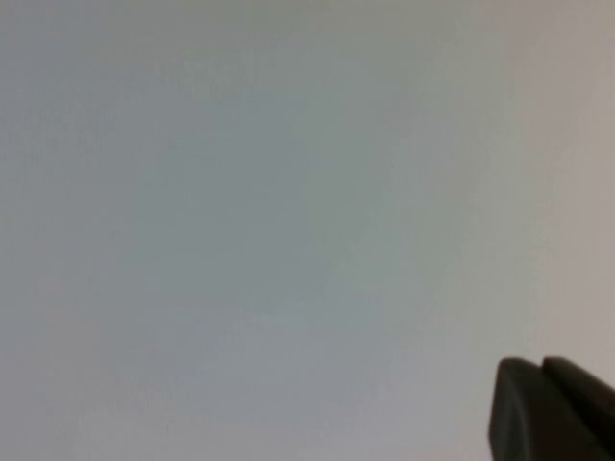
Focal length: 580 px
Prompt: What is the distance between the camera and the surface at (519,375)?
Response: The distance between the lens and the surface at (519,375) is 4.2in.

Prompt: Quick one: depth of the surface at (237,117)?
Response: The surface at (237,117) has a depth from the camera of 14.6in.

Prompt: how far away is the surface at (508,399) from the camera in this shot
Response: The surface at (508,399) has a depth from the camera of 4.2in.

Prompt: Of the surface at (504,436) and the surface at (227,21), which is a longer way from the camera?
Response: Of the surface at (504,436) and the surface at (227,21), the camera is farther from the surface at (227,21).

